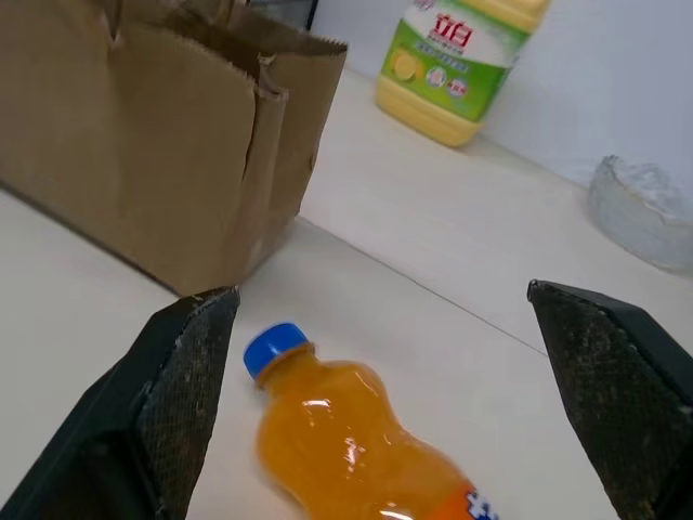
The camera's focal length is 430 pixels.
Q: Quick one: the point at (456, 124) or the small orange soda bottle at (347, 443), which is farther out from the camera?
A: the point at (456, 124)
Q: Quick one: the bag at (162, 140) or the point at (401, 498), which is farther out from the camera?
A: the bag at (162, 140)
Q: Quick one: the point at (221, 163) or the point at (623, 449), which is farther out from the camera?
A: the point at (221, 163)
